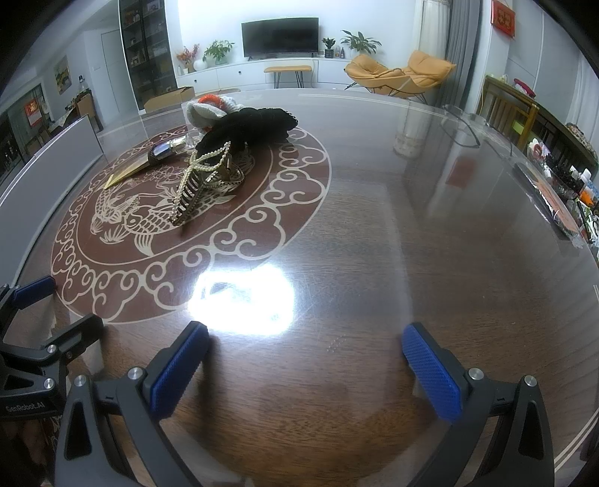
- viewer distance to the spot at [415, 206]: 16.7 cm.
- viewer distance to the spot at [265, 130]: 19.8 cm.
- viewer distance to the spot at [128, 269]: 13.7 cm.
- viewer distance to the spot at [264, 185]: 18.4 cm.
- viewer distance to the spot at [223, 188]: 18.4 cm.
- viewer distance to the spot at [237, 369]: 10.2 cm.
